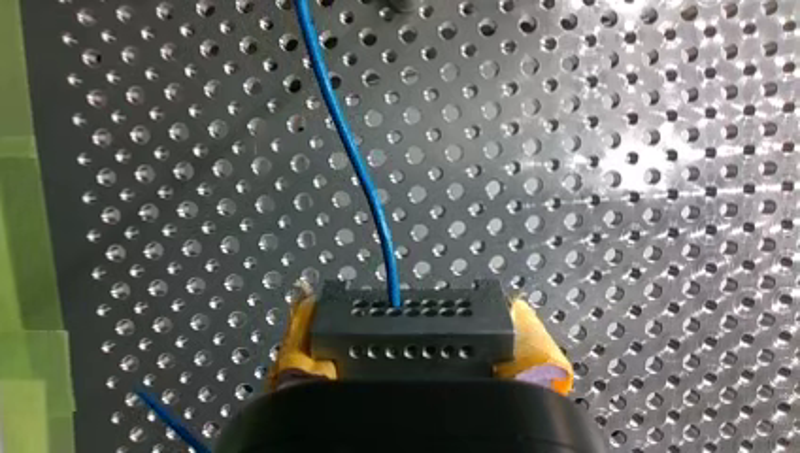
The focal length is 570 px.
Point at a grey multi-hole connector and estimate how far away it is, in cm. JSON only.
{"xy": [442, 336], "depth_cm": 11.3}
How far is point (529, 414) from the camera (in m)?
0.080
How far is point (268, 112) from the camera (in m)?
0.291
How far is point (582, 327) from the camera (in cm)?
30.6
